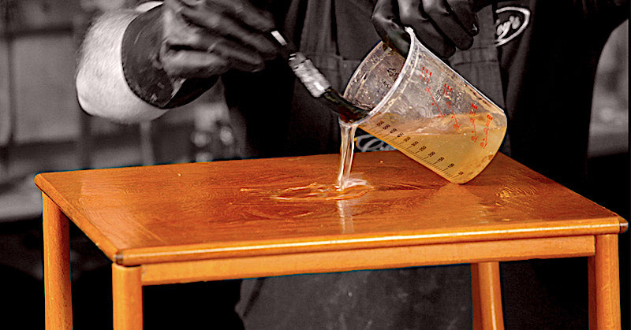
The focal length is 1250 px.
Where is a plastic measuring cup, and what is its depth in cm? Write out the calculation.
Position in the image: (427, 111)
Opposite edges: (360, 65), (492, 157)
Apparent size = sqrt((492 - 360)^2 + (157 - 65)^2) = 161 px
Actual size ≈ 14.0 cm
Distance from the camera = focal length * actual size / apparent size = 1250 * 14.0 / 161 = 108.7 cm
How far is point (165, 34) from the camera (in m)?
1.25
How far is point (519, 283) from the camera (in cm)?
143.3
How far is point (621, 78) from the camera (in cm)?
139.0
